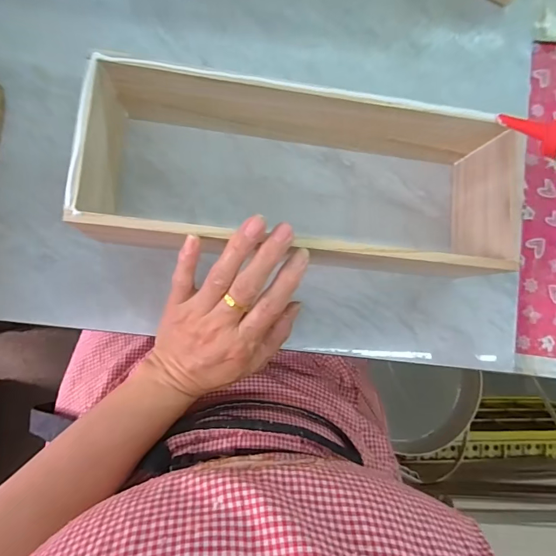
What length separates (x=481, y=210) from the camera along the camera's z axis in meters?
0.355

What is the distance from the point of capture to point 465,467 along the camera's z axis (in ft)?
2.233

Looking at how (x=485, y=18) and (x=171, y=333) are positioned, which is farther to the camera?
(x=485, y=18)

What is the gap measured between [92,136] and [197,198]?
0.340ft

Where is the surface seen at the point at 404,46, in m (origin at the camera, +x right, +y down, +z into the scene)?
(0.131, -0.240, 0.415)

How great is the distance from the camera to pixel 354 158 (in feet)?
1.309

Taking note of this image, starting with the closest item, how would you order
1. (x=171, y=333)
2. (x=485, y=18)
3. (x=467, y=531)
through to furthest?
1. (x=467, y=531)
2. (x=171, y=333)
3. (x=485, y=18)

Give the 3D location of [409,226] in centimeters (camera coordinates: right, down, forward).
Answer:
(12.9, -5.1, 39.4)

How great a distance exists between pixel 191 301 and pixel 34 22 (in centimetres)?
30.5

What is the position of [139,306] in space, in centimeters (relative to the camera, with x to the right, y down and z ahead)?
(-12.5, 2.6, 36.1)

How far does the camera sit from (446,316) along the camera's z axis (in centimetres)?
39.7

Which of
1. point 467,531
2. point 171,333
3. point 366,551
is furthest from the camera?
point 171,333

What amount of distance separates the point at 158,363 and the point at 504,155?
33.8 cm

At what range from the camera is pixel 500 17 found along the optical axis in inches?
17.35

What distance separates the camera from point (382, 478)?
238mm

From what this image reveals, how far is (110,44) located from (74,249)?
0.645 ft

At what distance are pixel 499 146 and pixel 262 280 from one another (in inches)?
9.24

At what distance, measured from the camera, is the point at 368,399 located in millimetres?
479

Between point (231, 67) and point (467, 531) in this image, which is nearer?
point (467, 531)

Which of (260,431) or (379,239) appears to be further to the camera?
(379,239)

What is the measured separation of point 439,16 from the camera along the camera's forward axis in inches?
16.73

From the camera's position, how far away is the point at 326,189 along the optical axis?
389 millimetres

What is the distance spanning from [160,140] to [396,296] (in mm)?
270
